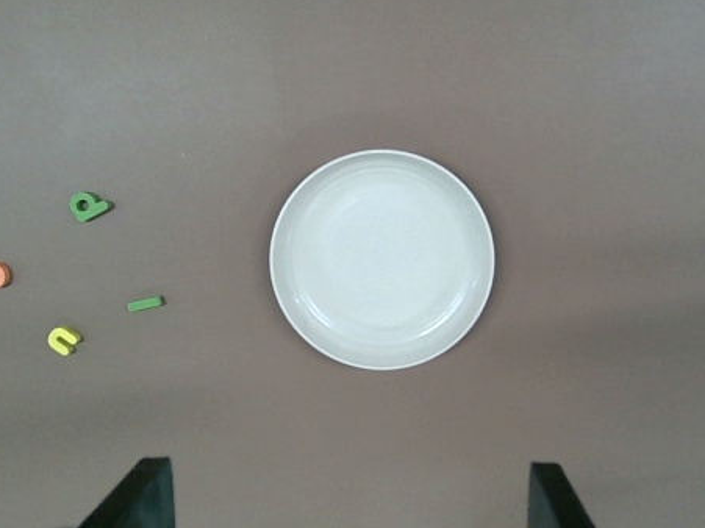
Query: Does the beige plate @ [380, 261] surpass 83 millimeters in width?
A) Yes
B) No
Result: A) Yes
